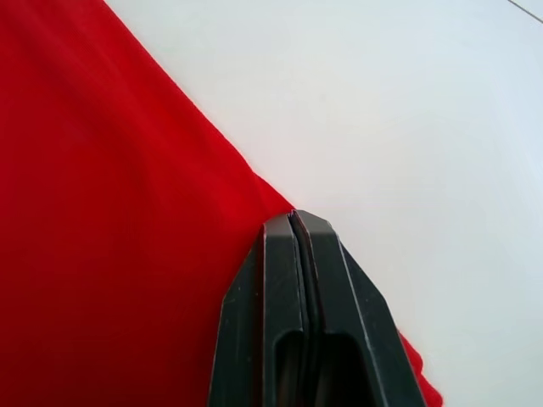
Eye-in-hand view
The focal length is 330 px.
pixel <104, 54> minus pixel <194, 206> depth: 1.0 in
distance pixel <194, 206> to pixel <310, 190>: 1.4 in
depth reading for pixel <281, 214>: 3.8 in
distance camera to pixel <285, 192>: 4.0 in
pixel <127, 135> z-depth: 4.1 in
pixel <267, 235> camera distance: 2.9 in
